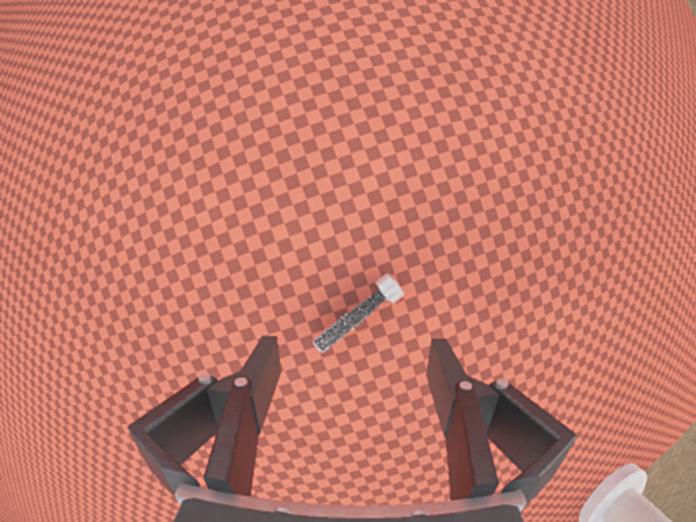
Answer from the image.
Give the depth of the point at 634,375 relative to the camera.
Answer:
Roughly 8.1 in.
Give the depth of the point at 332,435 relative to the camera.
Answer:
Roughly 7.6 in.
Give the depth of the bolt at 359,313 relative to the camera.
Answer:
Roughly 7.0 in.
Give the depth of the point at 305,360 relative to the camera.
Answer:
Roughly 7.4 in.
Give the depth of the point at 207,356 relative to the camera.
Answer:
Roughly 7.3 in.
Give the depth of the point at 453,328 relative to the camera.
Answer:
Roughly 7.5 in.
